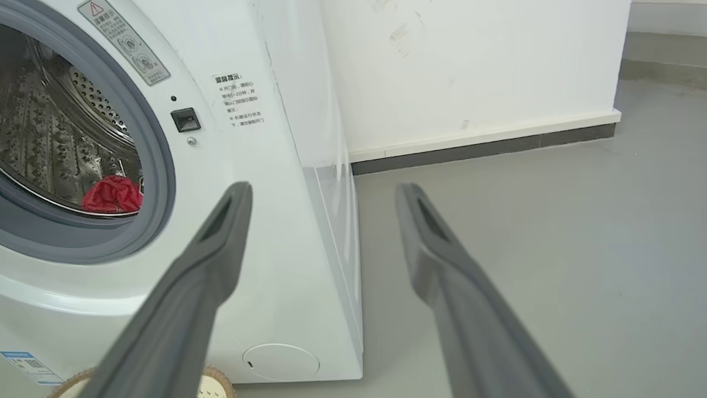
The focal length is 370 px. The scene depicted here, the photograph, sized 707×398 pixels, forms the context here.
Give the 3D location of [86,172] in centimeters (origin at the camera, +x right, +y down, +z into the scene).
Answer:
(-54.5, -5.2, 68.7)

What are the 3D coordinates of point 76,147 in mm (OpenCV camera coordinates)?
(-581, -106, 698)

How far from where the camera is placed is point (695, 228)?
28.85 inches

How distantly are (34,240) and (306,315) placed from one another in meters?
0.371

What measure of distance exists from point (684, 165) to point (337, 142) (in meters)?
0.803

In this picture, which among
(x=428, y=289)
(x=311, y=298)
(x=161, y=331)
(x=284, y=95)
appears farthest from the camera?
(x=311, y=298)

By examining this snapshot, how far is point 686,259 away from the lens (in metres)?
0.686

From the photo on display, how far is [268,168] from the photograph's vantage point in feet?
1.122

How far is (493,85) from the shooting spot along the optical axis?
907 millimetres

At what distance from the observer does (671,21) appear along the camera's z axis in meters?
1.211

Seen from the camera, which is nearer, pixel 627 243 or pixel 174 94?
pixel 174 94

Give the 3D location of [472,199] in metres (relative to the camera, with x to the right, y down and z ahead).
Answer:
(0.283, -0.002, 0.911)

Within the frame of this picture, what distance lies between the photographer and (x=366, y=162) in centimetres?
106.6

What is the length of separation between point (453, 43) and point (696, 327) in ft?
2.232

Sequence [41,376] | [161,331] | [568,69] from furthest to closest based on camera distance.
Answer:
[568,69] → [41,376] → [161,331]

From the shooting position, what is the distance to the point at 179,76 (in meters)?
0.302

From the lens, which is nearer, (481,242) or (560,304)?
(560,304)

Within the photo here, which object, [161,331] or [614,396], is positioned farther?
[614,396]

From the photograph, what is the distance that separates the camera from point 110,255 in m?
0.441

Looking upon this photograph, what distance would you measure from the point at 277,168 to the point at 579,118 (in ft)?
2.958

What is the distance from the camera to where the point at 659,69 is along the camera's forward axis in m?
1.147

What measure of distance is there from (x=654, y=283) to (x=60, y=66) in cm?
119.3

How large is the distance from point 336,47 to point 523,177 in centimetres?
56.2
